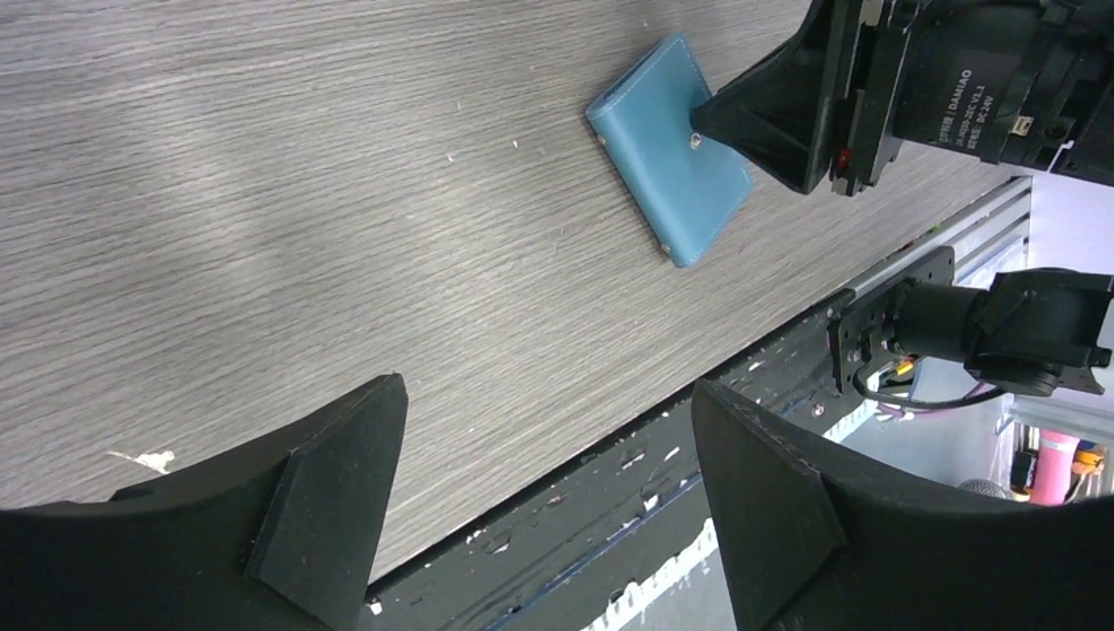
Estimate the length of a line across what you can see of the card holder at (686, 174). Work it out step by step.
Real size ≈ 10.4 cm
Opposite edges: (630, 70), (722, 226)
Size in the image = sqrt((722 - 630)^2 + (226 - 70)^2) = 181 px
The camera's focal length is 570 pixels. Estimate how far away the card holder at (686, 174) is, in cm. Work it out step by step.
Distance = focal length * real size / size in the image = 570 * 10.4 / 181 = 32.8 cm
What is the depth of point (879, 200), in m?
0.466
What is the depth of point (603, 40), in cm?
28.9
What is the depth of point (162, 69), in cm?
19.1
